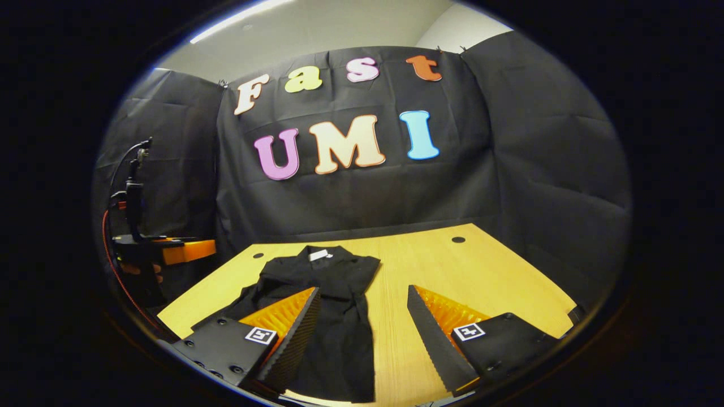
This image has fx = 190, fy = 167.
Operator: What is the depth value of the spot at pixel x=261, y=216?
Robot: around 39.4 in
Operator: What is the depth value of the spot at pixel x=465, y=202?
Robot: around 36.6 in
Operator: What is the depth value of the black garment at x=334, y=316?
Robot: around 13.9 in
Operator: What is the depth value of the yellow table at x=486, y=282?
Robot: around 14.1 in
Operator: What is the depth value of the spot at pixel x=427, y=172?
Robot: around 35.1 in
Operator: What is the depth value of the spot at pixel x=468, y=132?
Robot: around 31.2 in
